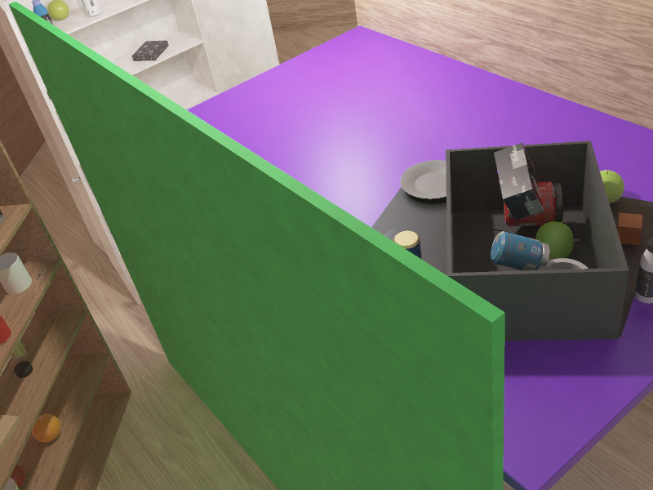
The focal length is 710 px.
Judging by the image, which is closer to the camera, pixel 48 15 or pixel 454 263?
pixel 454 263

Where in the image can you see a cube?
(629,228)

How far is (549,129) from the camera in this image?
1849 mm

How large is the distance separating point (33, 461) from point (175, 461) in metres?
0.439

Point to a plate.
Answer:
[425,180]

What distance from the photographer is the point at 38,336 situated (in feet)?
7.365

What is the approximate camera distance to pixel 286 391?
60.95 inches

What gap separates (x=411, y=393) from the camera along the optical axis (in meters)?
1.008

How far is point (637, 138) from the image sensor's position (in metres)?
1.760

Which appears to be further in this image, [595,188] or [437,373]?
[595,188]

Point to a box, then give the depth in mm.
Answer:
(518, 181), 1385 mm

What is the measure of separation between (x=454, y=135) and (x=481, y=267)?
1.720 feet

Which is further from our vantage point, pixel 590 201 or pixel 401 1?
pixel 401 1

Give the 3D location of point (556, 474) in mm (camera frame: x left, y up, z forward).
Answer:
(-361, -360, 1120)

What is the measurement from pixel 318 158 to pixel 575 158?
680mm

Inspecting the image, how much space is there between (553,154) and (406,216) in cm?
35.5

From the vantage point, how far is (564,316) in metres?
1.278

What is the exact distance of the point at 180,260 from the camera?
1714mm

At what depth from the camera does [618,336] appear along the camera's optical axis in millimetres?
1294

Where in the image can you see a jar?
[519,252]

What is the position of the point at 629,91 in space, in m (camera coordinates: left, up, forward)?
(-0.755, 0.381, 1.775)
